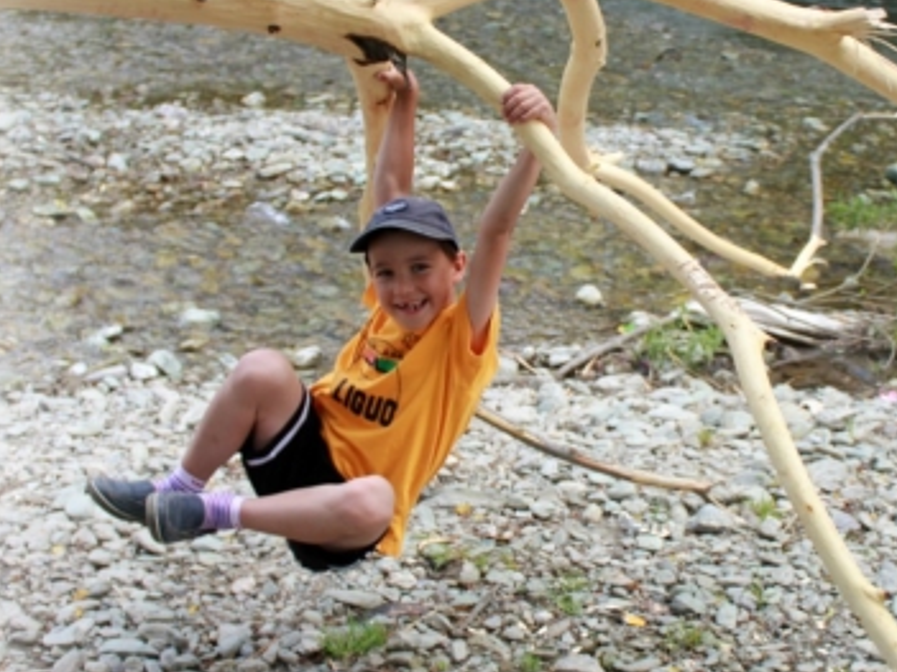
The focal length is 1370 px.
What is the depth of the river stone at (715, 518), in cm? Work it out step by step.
Endpoints: (688, 521), (737, 522)
Physical size ≈ 14.8 cm
Apparent size = √((737 - 688)² + (522 - 521)²) = 49 px
Distance = focal length · physical size / apparent size = 1370 · 14.8 / 49 = 413.8 cm
